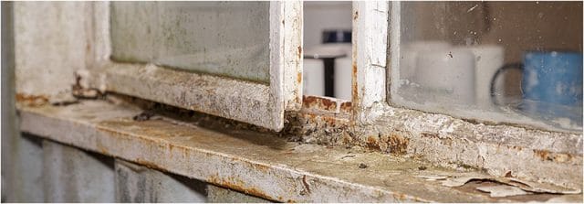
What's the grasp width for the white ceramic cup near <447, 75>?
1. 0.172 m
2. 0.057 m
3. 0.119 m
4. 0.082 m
4.
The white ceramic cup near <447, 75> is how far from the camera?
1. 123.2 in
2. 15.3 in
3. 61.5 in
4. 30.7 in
3.
